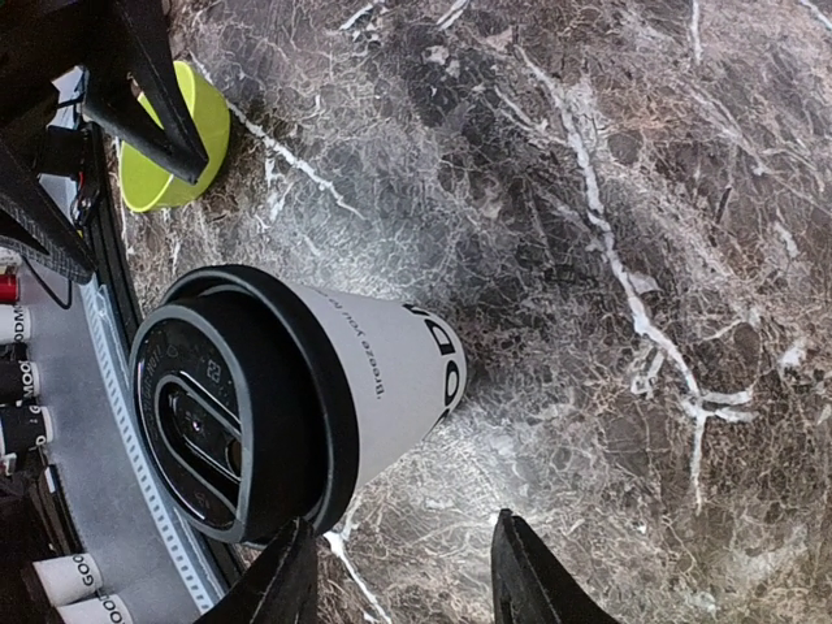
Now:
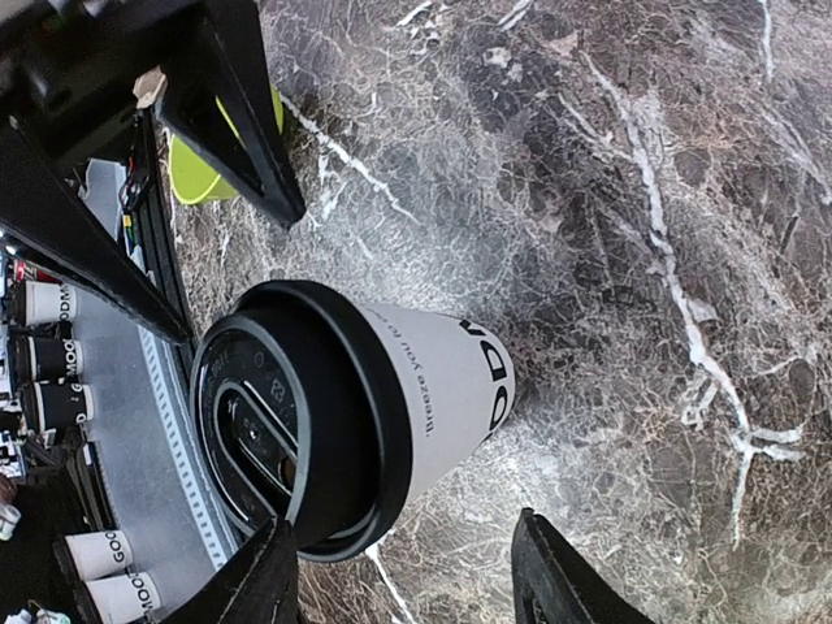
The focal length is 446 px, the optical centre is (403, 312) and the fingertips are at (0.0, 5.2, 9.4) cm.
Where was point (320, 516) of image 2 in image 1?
[272, 501]
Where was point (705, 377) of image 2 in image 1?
[651, 347]
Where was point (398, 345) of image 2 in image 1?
[339, 315]
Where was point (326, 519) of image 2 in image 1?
[279, 504]
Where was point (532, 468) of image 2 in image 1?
[488, 450]
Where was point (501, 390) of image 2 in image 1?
[451, 364]
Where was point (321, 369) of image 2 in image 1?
[258, 345]
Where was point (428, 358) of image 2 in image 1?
[371, 326]
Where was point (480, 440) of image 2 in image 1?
[434, 421]
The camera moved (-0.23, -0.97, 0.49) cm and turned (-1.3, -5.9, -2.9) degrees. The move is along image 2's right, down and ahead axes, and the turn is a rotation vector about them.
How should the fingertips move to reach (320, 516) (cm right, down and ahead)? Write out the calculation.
Same point in image 1: (272, 501)
Lens distortion: too large to triangulate
Depth: about 10.2 cm
Right of the camera: about -2.1 cm
Down from the camera: about 5.1 cm
From the fingertips = (right, down, depth) - fingertips = (-2.1, 5.1, 10.2) - (0.0, 5.2, 9.4) = (-2.1, -0.1, 0.8) cm
Between the fingers? maybe
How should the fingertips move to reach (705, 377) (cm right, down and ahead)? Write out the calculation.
Same point in image 1: (651, 347)
Lens distortion: too large to triangulate
Depth: about 14.9 cm
Right of the camera: about 12.1 cm
Down from the camera: about 2.6 cm
From the fingertips = (right, down, depth) - fingertips = (12.1, 2.6, 14.9) - (0.0, 5.2, 9.4) = (12.1, -2.6, 5.5) cm
Between the fingers? no
